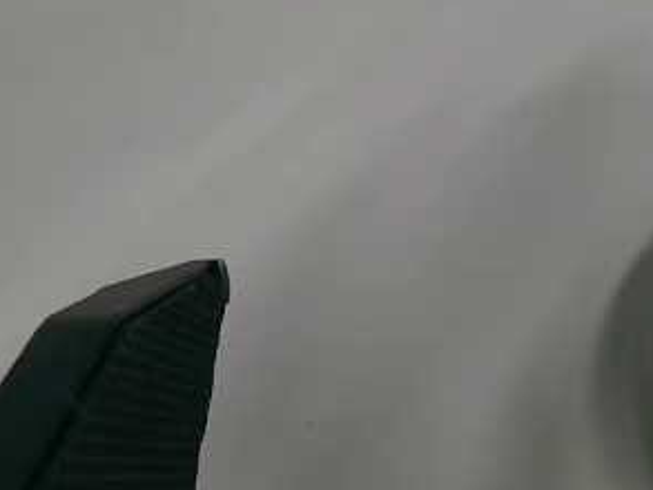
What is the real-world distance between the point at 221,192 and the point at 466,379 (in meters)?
0.075

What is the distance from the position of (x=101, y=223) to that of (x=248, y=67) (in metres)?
0.062

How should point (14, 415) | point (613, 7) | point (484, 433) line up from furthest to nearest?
point (613, 7), point (484, 433), point (14, 415)

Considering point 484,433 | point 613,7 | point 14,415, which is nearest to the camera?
point 14,415

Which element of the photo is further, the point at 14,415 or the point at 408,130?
the point at 408,130

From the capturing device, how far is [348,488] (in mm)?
191

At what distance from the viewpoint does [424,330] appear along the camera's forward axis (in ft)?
0.702

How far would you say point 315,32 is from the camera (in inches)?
10.11

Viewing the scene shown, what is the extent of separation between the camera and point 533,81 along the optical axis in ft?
0.870

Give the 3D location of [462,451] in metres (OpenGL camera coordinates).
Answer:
(0.031, -0.047, -0.201)

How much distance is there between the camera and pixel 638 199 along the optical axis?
0.248 m

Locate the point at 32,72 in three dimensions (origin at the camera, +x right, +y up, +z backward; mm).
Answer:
(-73, 44, -231)

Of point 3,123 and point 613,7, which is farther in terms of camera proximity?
point 613,7

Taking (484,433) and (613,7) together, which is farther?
(613,7)

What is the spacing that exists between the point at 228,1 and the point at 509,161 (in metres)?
0.093

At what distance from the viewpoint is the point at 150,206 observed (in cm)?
21.7

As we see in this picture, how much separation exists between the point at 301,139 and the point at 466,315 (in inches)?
2.52

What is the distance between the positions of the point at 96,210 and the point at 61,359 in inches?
5.60

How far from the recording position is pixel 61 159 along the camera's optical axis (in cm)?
22.0

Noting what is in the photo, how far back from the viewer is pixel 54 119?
0.225 metres

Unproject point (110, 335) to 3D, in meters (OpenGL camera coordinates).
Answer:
(-0.018, -0.008, -0.079)

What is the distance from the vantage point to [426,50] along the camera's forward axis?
0.262 m
